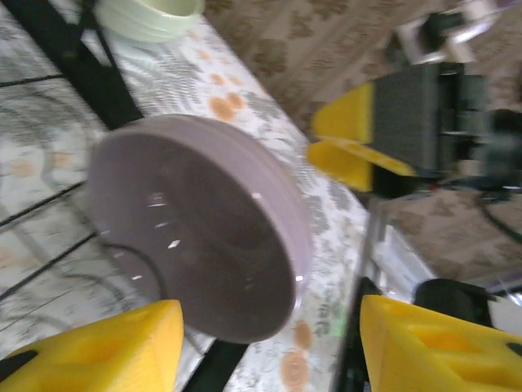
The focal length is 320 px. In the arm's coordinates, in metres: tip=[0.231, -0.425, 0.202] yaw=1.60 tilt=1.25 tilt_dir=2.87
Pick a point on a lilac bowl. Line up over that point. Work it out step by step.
Lilac bowl: pixel (196, 237)
Going straight down, the gripper lands at: (81, 389)
Error right in the picture ≈ 0.034 m
Error up in the picture ≈ 0.099 m
Picture right, in the arm's axes = (cos(yaw), sin(yaw)) = (cos(1.60), sin(1.60)) = (-0.029, 1.000)
Picture up, in the arm's axes = (-sin(yaw), cos(yaw)) = (-1.000, -0.029)
Move = error right × picture right + error up × picture up = 0.034 × (-0.029, 1.000) + 0.099 × (-1.000, -0.029) = (-0.100, 0.031) m
Target = tip + move = (0.231, -0.425) + (-0.100, 0.031) = (0.131, -0.394) m
Distance to move = √((-0.100)² + 0.031²) = 0.105 m
Already lined up (within 0.02 m)? 0.105 ≥ 0.02, so no
